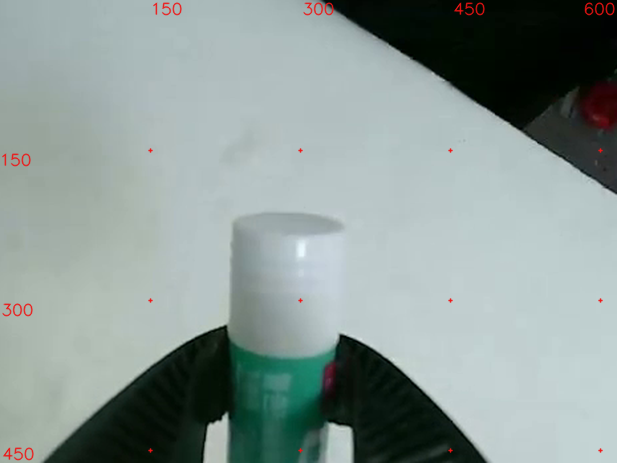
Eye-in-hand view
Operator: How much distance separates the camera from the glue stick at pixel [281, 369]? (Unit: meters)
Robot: 0.119 m
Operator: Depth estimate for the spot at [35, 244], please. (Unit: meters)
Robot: 0.263 m
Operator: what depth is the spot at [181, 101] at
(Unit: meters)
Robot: 0.294 m
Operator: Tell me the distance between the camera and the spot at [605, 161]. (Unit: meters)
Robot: 1.337 m
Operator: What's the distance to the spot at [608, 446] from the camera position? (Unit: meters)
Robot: 0.318 m
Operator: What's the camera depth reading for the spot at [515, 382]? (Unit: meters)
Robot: 0.312 m
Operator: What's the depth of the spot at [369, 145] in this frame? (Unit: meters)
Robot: 0.315 m
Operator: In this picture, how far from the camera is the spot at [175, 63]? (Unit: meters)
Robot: 0.297 m
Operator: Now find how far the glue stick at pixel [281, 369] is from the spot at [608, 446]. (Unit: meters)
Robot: 0.272 m
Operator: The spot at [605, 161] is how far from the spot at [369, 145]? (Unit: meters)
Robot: 1.199 m
